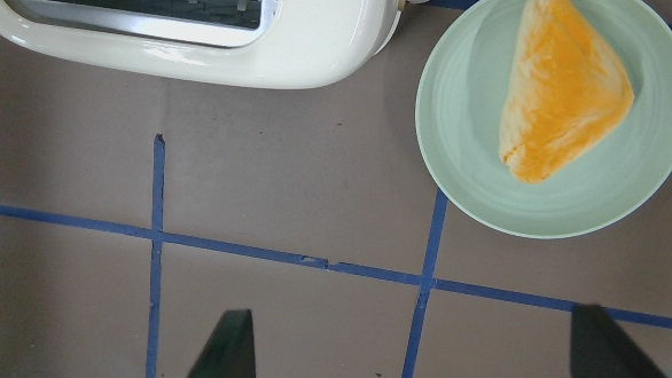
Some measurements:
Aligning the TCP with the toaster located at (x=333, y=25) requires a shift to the left.
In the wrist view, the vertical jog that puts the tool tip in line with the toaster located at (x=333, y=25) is 99 millimeters up.
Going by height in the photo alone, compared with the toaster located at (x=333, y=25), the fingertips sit lower.
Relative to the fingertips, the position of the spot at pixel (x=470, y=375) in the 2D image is lower.
